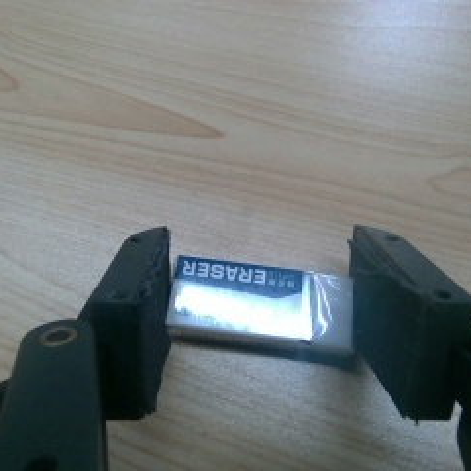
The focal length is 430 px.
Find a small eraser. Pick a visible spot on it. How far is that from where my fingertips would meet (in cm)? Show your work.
Where the fingertips would meet: at (256, 259), depth ≈ 11.2 cm
Small eraser: at (250, 303), depth ≈ 8.7 cm
Ahead = object depth - fingertip depth = 8.7 - 11.2 = -2.5 cm
Right of the fingertips ≈ -0.3 cm
Down from the fingertips ≈ 0.7 cm
Total distance = sqrt(ahead^2 + right^2 + down^2) = sqrt((-2.5)^2 + (-0.3)^2 + 0.7^2) = 2.6 cm
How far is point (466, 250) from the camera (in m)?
0.11
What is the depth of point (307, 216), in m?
0.12
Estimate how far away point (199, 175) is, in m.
0.13
